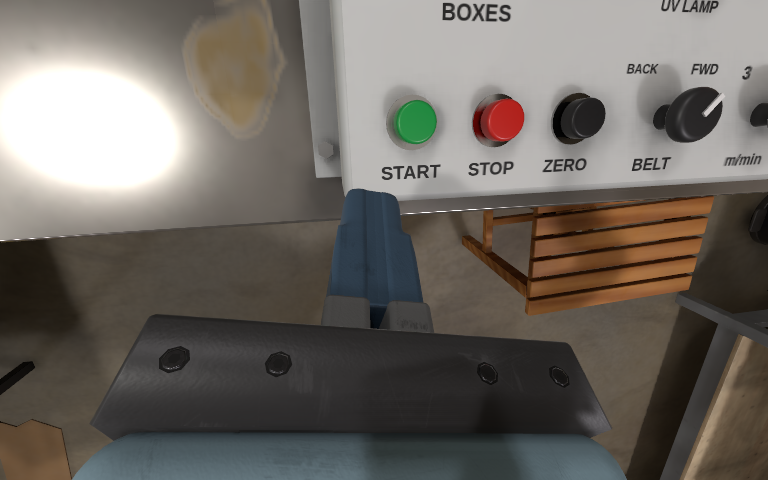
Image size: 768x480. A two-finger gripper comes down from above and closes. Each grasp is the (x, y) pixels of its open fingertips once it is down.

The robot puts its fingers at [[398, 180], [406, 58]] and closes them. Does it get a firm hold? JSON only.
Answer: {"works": true}

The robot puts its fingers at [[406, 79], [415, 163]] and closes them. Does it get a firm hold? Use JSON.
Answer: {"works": true}

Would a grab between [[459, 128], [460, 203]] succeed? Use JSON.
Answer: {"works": false, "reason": "misses"}

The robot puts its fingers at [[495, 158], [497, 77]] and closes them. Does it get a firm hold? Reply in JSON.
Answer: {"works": true}

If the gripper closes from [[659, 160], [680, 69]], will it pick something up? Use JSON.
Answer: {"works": true}

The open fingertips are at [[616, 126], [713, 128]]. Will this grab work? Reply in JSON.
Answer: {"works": true}

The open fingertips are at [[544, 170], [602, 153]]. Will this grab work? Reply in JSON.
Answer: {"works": false, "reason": "misses"}

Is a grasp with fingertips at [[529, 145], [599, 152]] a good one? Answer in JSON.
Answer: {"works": false, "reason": "slips"}

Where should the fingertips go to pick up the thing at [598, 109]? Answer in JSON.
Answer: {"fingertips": [[569, 156], [580, 78]]}

